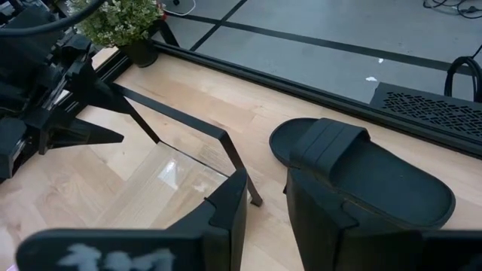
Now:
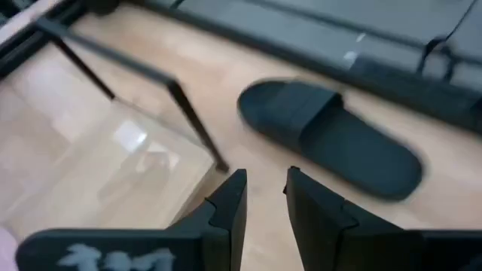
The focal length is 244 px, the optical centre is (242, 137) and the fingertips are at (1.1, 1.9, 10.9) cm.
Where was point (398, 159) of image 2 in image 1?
[427, 190]
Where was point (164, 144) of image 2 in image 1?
[205, 180]
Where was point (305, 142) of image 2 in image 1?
[335, 176]
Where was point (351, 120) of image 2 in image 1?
[379, 155]
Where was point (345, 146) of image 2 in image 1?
[375, 179]
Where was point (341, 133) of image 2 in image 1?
[370, 167]
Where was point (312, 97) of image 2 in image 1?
[341, 132]
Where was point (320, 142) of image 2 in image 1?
[350, 176]
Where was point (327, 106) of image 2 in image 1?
[355, 141]
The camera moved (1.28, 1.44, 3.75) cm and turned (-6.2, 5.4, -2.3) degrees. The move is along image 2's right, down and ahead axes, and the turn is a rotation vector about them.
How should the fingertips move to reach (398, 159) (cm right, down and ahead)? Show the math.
In image 1: (427, 190)
Lens distortion: small
Corrected for the turn = (427, 190) rotated by (6.2, -5.4, 2.3) degrees = (389, 167)
Shift in x = 389 - 398 = -9 px, too small to triangulate
Depth ≈ 26.7 cm
Right of the camera = (x - centre x) × depth / focal length = (398 - 242) × 26.7 / 244 = 17.1 cm
Down from the camera = (y - centre y) × depth / focal length = (159 - 137) × 26.7 / 244 = 2.4 cm
Offset = (right, down, depth) - fingertips = (17.1, 2.4, 26.7) - (1.1, 1.9, 10.9) = (16.0, 0.5, 15.8) cm
Is that point where the fingertips would close? no
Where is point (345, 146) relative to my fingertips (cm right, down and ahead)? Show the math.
In image 1: (375, 179)
Lens distortion: small
Corrected for the turn = (375, 179) rotated by (6.2, -5.4, 2.3) degrees = (344, 155)
Shift in y = 155 - 146 = 9 px, too small to triangulate
Depth ≈ 28.1 cm
Right of the camera = (x - centre x) × depth / focal length = (345 - 242) × 28.1 / 244 = 11.9 cm
Down from the camera = (y - centre y) × depth / focal length = (146 - 137) × 28.1 / 244 = 1.0 cm
Offset = (right, down, depth) - fingertips = (11.9, 1.0, 28.1) - (1.1, 1.9, 10.9) = (10.8, -0.9, 17.2) cm
Is that point where the fingertips would close? no
